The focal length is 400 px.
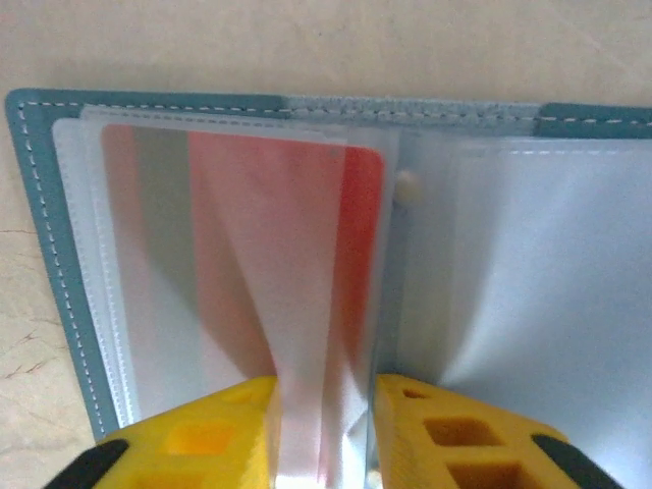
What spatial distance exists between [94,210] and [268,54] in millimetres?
54

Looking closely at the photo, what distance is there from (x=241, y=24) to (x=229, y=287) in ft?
0.18

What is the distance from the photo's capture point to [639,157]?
0.07 meters

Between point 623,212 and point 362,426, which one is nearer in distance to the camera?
point 623,212

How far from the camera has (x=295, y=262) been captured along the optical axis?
8.7 centimetres

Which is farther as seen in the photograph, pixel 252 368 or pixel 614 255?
pixel 252 368

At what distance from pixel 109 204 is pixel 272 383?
55 millimetres

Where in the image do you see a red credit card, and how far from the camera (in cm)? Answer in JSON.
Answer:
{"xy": [362, 234], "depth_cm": 8.2}

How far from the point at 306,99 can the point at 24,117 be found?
62mm

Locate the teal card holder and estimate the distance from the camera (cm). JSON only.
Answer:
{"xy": [34, 203], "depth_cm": 9.3}

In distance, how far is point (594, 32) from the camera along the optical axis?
0.06m

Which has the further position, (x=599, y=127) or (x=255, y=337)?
(x=255, y=337)

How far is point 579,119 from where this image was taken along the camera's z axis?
0.07 metres

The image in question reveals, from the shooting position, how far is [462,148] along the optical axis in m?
0.07

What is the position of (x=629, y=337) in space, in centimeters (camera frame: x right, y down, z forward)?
(6.5, 1.9, 8.3)

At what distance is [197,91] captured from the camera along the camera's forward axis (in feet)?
0.26

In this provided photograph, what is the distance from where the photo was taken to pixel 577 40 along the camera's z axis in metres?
0.06

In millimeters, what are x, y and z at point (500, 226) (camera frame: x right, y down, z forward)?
(34, -4, 75)

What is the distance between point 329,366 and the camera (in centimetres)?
9.4
